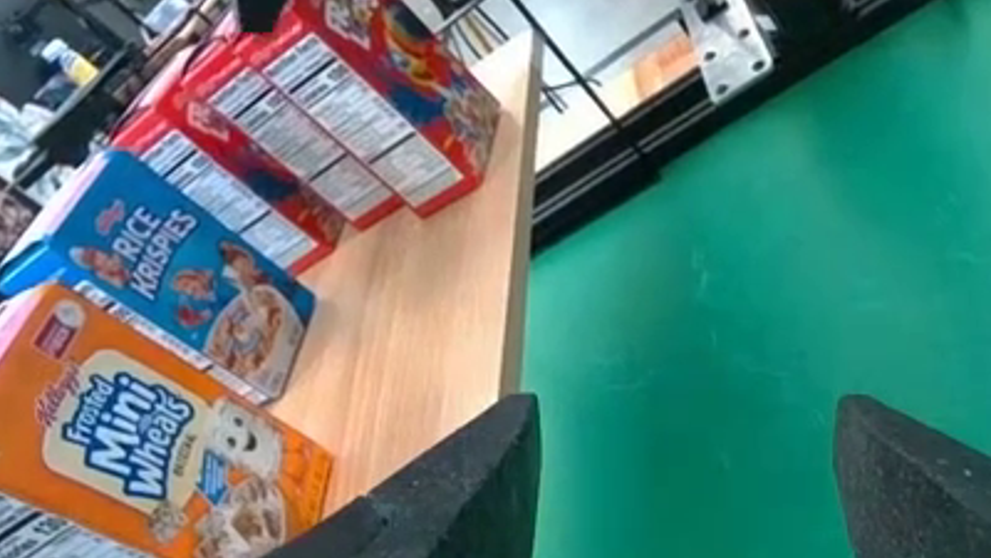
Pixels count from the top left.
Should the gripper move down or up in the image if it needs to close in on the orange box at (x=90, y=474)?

Down

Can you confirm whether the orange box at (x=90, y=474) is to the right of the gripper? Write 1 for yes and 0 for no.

0

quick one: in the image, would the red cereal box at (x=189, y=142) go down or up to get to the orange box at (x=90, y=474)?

Down

